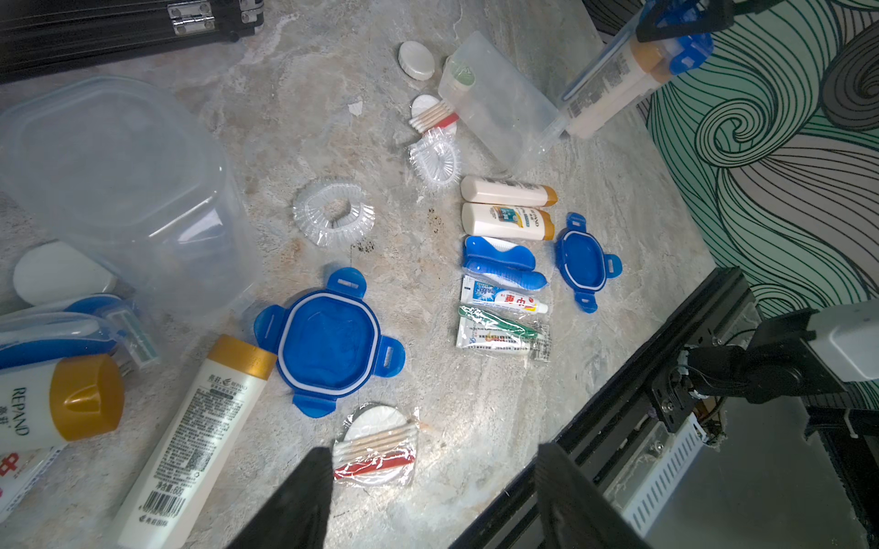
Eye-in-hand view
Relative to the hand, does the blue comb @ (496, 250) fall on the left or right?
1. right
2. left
1. right
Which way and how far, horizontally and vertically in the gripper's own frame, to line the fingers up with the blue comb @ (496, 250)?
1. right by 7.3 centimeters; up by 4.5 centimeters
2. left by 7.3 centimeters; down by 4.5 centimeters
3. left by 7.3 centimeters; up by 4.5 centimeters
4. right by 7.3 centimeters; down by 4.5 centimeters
4. right by 7.3 centimeters; down by 4.5 centimeters
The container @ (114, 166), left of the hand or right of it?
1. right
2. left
2. left
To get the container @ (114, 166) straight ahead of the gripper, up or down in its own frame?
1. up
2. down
1. up
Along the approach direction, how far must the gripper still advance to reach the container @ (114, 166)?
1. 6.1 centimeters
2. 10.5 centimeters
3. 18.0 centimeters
1. 6.1 centimeters
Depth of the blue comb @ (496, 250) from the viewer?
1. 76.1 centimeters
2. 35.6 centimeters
2. 35.6 centimeters
